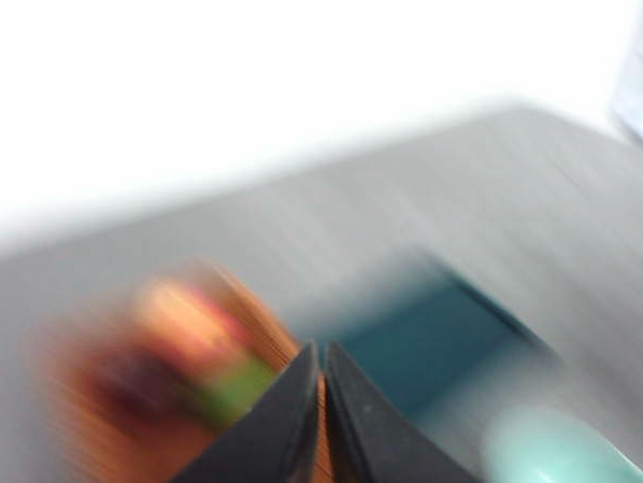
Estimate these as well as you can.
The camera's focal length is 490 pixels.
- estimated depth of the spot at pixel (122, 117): 669 mm
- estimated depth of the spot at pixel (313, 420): 108 mm
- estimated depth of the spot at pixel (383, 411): 87 mm
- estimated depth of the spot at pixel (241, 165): 795 mm
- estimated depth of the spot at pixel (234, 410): 415 mm
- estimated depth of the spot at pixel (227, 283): 498 mm
